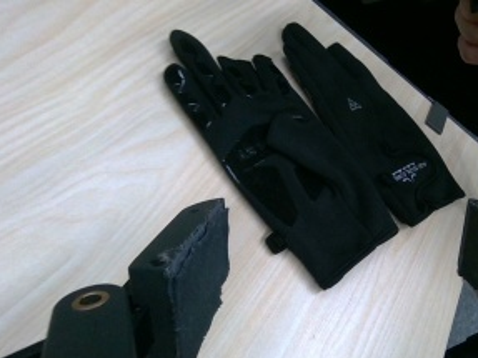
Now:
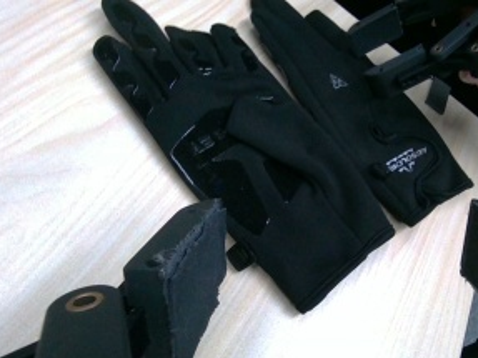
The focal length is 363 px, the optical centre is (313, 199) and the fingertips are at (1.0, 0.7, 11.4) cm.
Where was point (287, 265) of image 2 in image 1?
[312, 251]
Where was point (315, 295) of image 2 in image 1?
[335, 275]
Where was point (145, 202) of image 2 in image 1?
[204, 196]
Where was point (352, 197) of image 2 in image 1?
[364, 200]
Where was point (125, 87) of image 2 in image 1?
[188, 105]
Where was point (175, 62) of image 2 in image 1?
[227, 86]
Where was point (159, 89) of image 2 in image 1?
[214, 107]
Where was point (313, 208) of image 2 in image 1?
[333, 208]
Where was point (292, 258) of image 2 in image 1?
[317, 246]
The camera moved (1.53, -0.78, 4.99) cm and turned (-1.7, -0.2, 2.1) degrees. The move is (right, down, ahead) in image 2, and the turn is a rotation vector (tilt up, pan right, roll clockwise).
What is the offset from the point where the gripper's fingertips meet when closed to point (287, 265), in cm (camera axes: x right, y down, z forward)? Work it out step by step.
Same point in image 1: (312, 251)
Lens distortion: small
Without the rotation = (312, 251) rotated by (1.7, 0.2, -2.1) degrees = (315, 240)
Disparity in x = 315 - 287 = 28 px
Pixels from centre = 315 - 313 = 2 px
Depth = (focal length × move right - pixels from centre × move ahead) / disparity = (363 × 1.53 - 2 × 4.99) / 28 = (555.39 - 9.98) / 28 = 545.41 / 28 = 19.5 cm
Right of the camera = (x - centre x) × depth / focal length = (287 - 313) × 19.5 / 363 = -1.4 cm
Down from the camera = (y - centre y) × depth / focal length = (265 - 199) × 19.5 / 363 = 3.5 cm
From the fingertips = (right, down, depth) - fingertips = (-1.4, 3.5, 19.5) - (1.0, 0.7, 11.4) = (-2.4, 2.8, 8.1) cm
Between the fingers? no
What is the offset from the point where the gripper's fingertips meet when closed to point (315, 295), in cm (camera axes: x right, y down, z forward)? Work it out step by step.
Same point in image 1: (335, 275)
Lens distortion: small
Without the rotation = (335, 275) rotated by (1.7, 0.2, -2.1) degrees = (339, 263)
Disparity in y = 263 - 295 = -32 px
Pixels from centre = 263 - 199 = 64 px
Depth = (focal length × move down - pixels from centre × move ahead) / disparity = (363 × (-0.78) - 64 × 4.99) / (-32) = (-283.14 - 319.36) / (-32) = -602.5 / (-32) = 18.8 cm
Right of the camera = (x - centre x) × depth / focal length = (315 - 313) × 18.8 / 363 = 0.1 cm
Down from the camera = (y - centre y) × depth / focal length = (295 - 199) × 18.8 / 363 = 5.0 cm
From the fingertips = (right, down, depth) - fingertips = (0.1, 5.0, 18.8) - (1.0, 0.7, 11.4) = (-0.9, 4.3, 7.4) cm
Between the fingers? no
